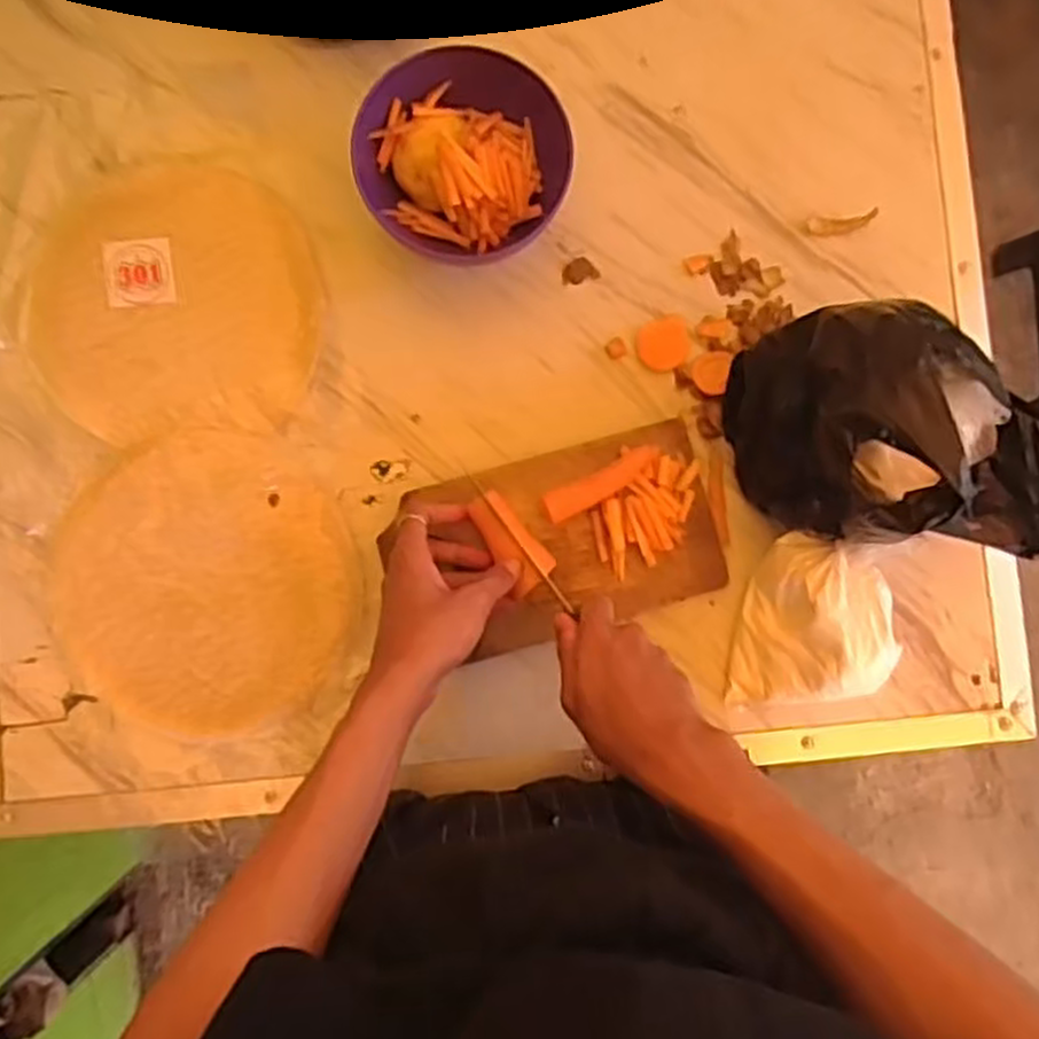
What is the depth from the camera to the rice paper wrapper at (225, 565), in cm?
64.7
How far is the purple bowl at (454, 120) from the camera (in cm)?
65.1
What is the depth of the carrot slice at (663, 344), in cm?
67.4
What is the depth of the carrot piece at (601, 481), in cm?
63.9
